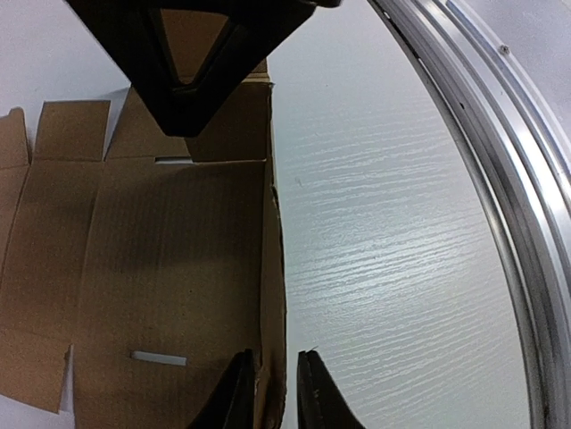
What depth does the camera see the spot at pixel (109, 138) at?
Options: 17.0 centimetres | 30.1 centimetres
17.0 centimetres
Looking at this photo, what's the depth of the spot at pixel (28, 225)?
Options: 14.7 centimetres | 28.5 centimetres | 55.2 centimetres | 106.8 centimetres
14.7 centimetres
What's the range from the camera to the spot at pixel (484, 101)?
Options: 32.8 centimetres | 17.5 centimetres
17.5 centimetres
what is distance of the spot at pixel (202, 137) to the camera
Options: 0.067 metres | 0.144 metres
0.144 metres
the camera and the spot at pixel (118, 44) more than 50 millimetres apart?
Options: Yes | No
Yes
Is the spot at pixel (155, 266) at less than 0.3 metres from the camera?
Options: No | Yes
Yes
